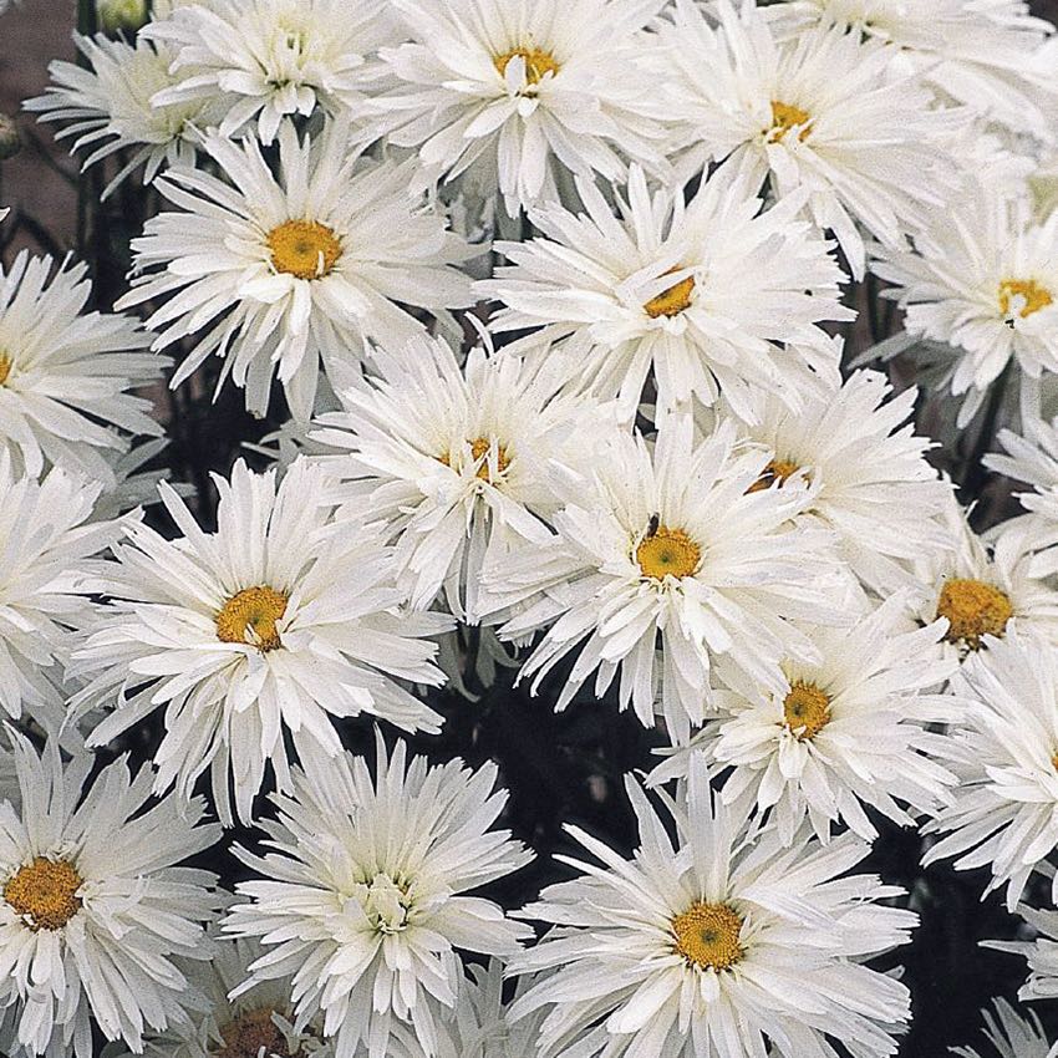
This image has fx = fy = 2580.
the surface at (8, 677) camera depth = 66.6 cm
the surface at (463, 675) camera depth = 74.3 cm
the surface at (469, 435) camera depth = 67.0 cm
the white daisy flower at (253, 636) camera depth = 64.9 cm
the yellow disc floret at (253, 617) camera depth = 65.5 cm
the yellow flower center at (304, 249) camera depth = 71.6 cm
